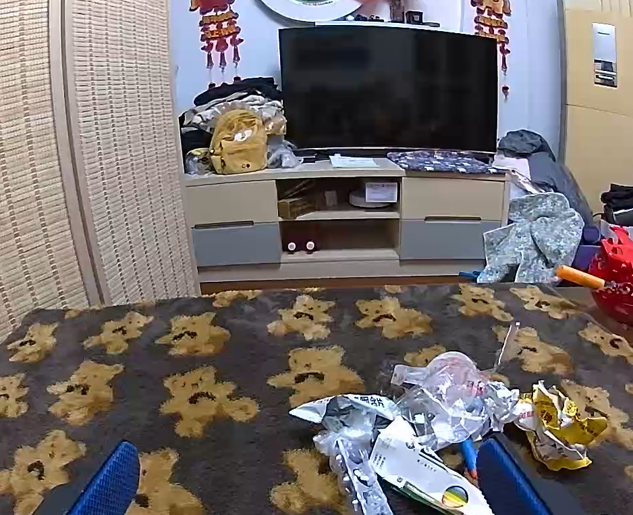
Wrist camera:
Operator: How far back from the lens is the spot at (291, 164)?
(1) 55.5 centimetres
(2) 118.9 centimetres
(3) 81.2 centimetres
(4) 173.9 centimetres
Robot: 4
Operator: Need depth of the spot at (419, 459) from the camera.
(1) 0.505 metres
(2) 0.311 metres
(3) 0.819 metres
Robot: 2
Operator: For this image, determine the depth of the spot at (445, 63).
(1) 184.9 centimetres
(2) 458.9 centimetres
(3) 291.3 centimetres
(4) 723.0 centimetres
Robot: 1
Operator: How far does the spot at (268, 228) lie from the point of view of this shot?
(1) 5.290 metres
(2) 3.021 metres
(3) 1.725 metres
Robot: 3
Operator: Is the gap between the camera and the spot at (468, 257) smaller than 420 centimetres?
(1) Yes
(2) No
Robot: 1
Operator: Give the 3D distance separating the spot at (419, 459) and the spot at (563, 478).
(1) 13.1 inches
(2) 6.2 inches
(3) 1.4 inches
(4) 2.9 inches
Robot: 2
